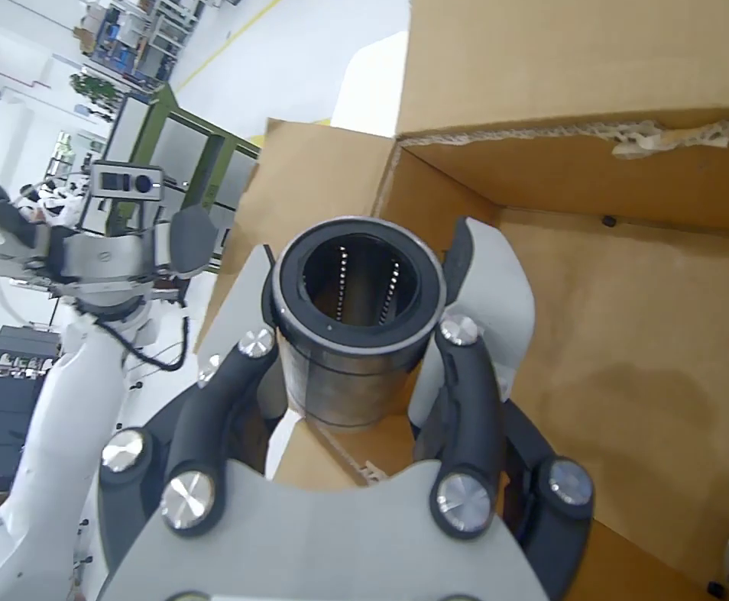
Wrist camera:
Could you tell me how far apart the spot at (321, 353) and the spot at (517, 55) really are?
1. 107 millimeters
2. 200 millimeters
2
If I'm looking through this camera, how far away is the spot at (694, 554)?
1. 340 millimeters
2. 241 millimeters
3. 482 millimeters
4. 170 millimeters
2
What's the distance between the spot at (694, 554) and the spot at (50, 457)?
1. 778 millimeters
2. 384 millimeters
3. 546 millimeters
3
Which one is farther, camera-wise: the spot at (50, 457) or the spot at (517, 55)?
1. the spot at (517, 55)
2. the spot at (50, 457)
2
Is it the spot at (389, 103) or the spot at (321, 353) that's closer to the camera?
1. the spot at (321, 353)
2. the spot at (389, 103)
1
